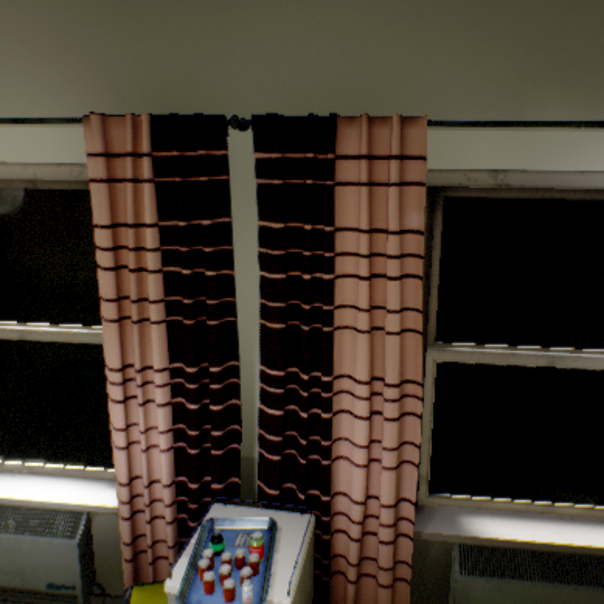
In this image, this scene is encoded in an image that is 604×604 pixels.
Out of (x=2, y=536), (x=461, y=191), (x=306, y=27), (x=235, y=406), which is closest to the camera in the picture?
(x=306, y=27)

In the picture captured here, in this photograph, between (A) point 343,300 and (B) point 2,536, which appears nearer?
(A) point 343,300

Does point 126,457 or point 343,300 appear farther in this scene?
point 126,457

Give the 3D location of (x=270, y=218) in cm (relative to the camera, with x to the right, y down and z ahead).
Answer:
(-12, -36, 212)

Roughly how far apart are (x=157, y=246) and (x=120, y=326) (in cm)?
43

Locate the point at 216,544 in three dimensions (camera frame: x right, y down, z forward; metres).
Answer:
(-0.34, 0.98, 2.10)

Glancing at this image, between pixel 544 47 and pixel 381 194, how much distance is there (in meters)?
0.89

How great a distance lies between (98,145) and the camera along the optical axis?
6.97 feet

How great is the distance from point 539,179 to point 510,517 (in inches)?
65.8

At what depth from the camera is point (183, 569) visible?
206 centimetres

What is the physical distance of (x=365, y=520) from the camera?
239 cm

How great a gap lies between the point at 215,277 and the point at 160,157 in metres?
0.56

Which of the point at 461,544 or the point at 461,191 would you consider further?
the point at 461,544

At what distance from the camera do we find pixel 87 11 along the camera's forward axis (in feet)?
7.17

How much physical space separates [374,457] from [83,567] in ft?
5.61

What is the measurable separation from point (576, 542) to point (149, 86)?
9.42 ft

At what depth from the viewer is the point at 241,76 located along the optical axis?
2.14 metres

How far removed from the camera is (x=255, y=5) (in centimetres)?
206

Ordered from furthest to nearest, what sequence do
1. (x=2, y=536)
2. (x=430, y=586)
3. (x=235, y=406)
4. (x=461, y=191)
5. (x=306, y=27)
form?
(x=2, y=536)
(x=430, y=586)
(x=235, y=406)
(x=461, y=191)
(x=306, y=27)

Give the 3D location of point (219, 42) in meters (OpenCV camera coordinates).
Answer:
(-0.35, -1.12, 2.12)

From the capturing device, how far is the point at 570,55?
190 cm

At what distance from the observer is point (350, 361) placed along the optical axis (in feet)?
7.30

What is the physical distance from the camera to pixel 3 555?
2.83m
